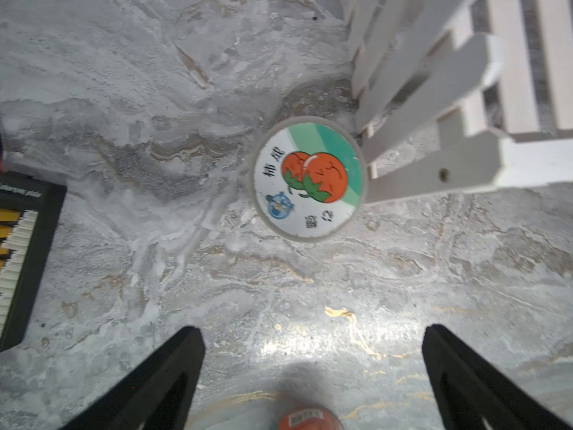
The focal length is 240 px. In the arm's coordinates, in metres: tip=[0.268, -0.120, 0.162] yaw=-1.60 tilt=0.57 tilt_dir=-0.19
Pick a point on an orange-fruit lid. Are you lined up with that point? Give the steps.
Orange-fruit lid: pixel (308, 177)
Spot straight below the gripper: (298, 271)
Offset right in the image ~ 0.004 m
Offset up in the image ~ 0.073 m
Image right, in the arm's axes = (cos(yaw), sin(yaw)) = (cos(-1.60), sin(-1.60)) = (-0.029, -1.000)
Image up, in the arm's axes = (-sin(yaw), cos(yaw)) = (1.000, -0.029)
Move = offset right * image right + offset up * image up = 0.004 * (-0.029, -1.000) + 0.073 * (1.000, -0.029) = (0.073, -0.006) m
Target = tip + move = (0.268, -0.120) + (0.073, -0.006) = (0.341, -0.126) m
Distance to move = sqrt(0.073**2 + (-0.006)**2) = 0.073 m
Lined up (within 0.02 m)? 0.073 >= 0.02, so no
